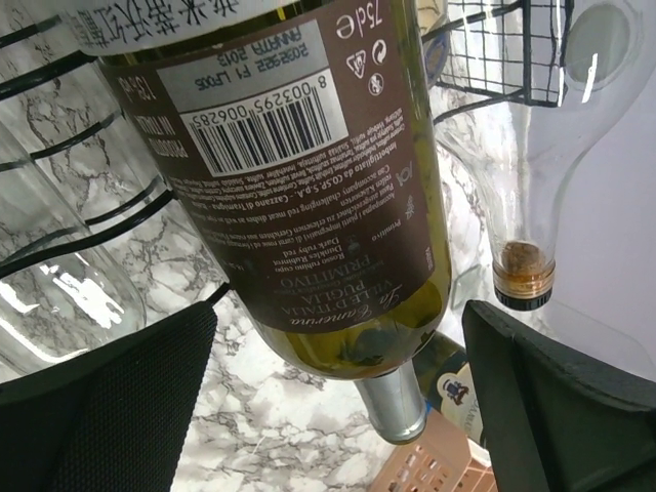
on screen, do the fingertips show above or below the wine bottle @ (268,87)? below
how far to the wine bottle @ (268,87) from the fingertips approx. 86 mm
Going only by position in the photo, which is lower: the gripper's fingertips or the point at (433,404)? the point at (433,404)
